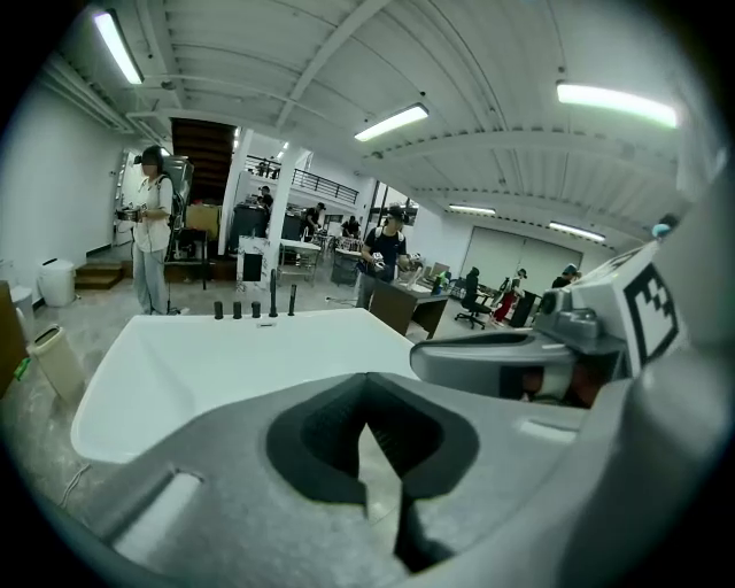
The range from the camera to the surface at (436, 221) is 5.72 meters.
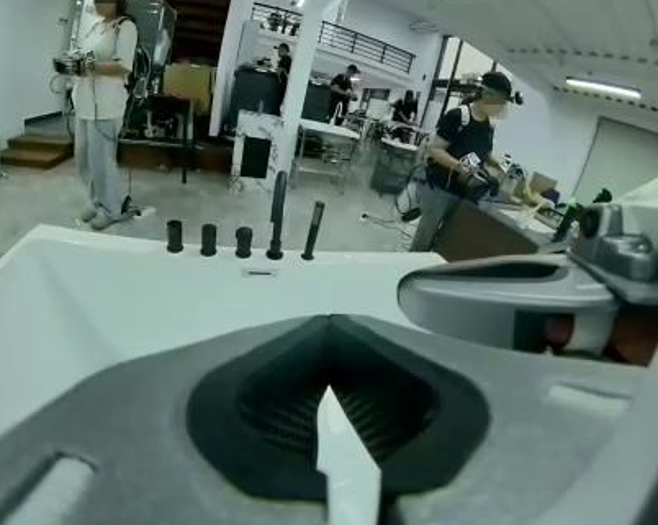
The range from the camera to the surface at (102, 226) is 1.41 meters.
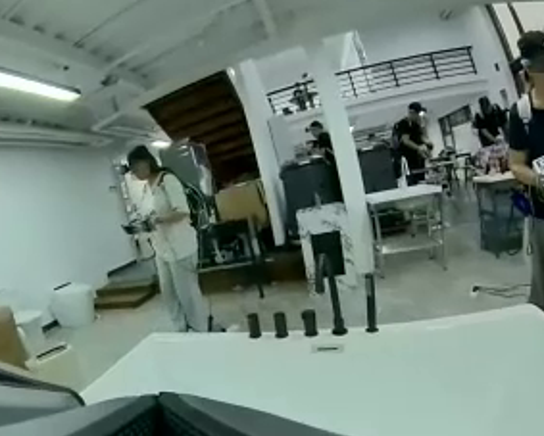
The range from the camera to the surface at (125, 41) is 2.42 meters.
